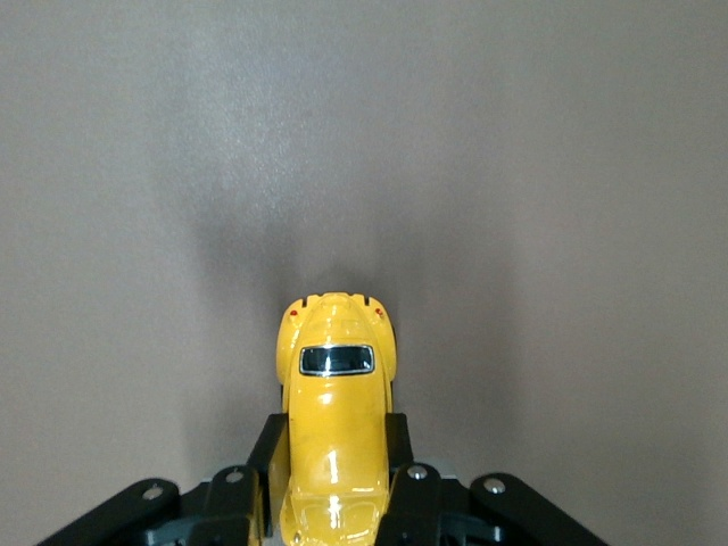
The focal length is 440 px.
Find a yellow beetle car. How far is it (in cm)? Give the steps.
Location: (337, 352)
Edges: (289, 419), (385, 419)
Apparent size = 385 − 289 = 96 px
Actual size ≈ 3.4 cm
Distance from the camera = focal length × actual size / apparent size = 440 × 3.4 / 96 = 15.6 cm
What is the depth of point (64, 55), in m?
0.17
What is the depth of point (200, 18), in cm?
17.3
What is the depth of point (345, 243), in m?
0.19
